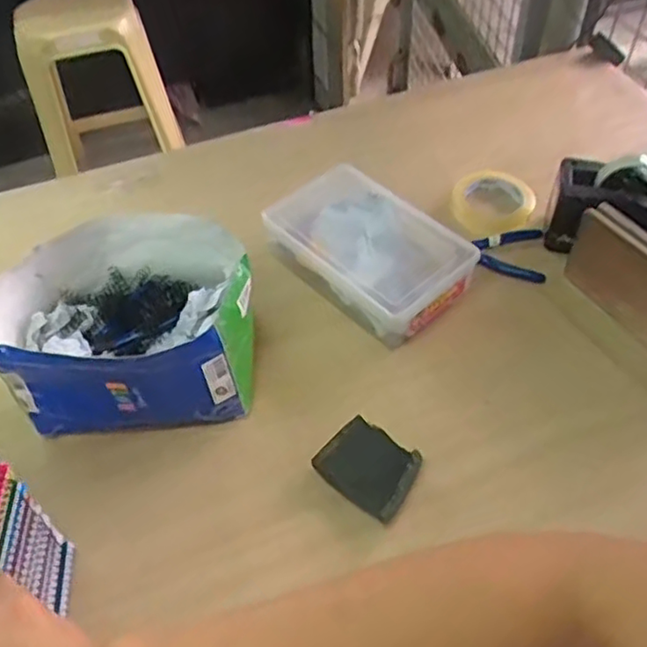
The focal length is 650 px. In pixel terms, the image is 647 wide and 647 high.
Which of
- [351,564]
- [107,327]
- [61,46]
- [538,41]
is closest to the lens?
[351,564]

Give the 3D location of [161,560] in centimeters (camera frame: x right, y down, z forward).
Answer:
(-16.1, 23.5, 64.3)

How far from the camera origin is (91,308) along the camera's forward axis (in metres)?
0.752

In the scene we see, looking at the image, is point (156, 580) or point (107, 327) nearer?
point (156, 580)

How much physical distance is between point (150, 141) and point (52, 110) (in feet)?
1.414

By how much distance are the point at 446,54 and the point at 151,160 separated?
46.80 inches

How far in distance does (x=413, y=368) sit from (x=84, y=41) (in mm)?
1781

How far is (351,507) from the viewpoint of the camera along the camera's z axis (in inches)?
25.27

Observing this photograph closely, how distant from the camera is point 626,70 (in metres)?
1.098

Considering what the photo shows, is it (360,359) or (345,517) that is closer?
(345,517)

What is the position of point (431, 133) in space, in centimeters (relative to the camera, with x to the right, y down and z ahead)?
(22.3, -39.5, 134.7)

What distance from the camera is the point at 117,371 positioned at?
0.600m

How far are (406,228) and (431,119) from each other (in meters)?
0.579

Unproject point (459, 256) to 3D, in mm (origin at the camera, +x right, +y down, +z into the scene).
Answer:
(167, -83, 797)

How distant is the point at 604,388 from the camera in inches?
30.38

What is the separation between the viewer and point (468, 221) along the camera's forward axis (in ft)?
3.042

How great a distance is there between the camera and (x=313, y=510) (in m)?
0.648

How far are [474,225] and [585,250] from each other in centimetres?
17.8

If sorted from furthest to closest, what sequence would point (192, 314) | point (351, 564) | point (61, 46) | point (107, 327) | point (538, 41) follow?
point (61, 46) → point (538, 41) → point (107, 327) → point (192, 314) → point (351, 564)

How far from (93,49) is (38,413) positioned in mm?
1721

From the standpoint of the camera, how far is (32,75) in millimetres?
2085

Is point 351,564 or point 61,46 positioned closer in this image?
point 351,564

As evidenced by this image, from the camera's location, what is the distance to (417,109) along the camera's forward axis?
1.366 m
